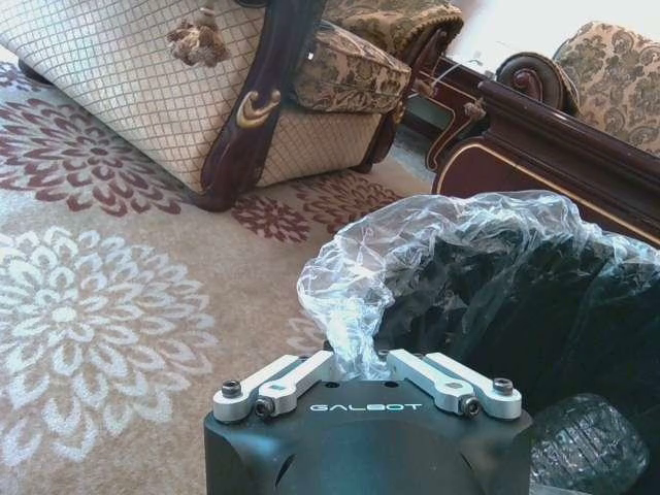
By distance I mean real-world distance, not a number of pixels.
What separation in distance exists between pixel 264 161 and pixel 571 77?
1.918 metres

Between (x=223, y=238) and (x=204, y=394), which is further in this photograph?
(x=223, y=238)

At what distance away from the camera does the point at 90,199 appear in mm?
851

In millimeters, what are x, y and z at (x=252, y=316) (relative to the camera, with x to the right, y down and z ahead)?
(-147, 117, 756)

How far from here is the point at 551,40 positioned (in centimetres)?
238.3

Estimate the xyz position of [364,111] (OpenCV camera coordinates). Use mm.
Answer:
(106, -454, 1300)

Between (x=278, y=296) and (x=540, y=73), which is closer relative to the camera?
(x=278, y=296)

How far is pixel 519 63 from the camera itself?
5.662 ft

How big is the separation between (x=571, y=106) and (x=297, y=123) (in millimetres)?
1327

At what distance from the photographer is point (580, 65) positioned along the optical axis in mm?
2094

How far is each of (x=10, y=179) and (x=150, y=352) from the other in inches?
20.14

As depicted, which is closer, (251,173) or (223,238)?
(223,238)

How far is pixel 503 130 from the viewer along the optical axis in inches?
28.26

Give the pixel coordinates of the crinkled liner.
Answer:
(429, 246)

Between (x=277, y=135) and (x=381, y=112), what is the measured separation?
0.468 m

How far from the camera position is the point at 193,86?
86.2 centimetres

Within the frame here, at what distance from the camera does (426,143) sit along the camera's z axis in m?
2.610

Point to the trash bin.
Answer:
[516, 340]

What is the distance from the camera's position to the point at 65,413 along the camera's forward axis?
49.3cm
